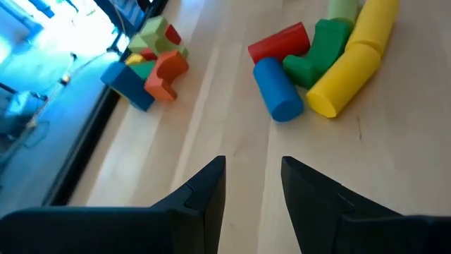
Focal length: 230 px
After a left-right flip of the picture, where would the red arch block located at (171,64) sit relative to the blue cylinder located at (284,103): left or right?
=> right
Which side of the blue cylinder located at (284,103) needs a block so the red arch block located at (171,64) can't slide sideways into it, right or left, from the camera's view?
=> left
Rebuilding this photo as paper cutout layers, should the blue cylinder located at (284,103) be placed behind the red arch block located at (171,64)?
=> no
